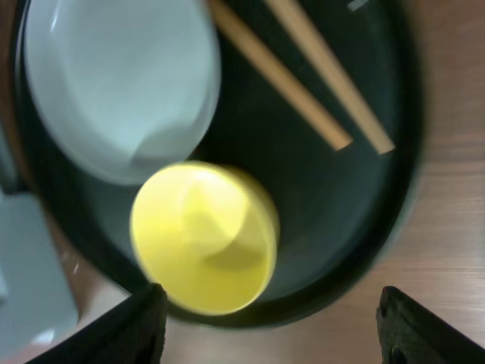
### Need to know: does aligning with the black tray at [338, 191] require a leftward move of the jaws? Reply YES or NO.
NO.

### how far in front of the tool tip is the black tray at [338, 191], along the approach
Approx. 0.151 meters.

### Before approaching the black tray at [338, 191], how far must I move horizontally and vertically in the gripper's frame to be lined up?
0.051 meters to the right; 0.039 meters down.

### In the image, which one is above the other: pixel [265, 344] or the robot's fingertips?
The robot's fingertips.

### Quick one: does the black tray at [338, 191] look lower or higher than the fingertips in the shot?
Higher.

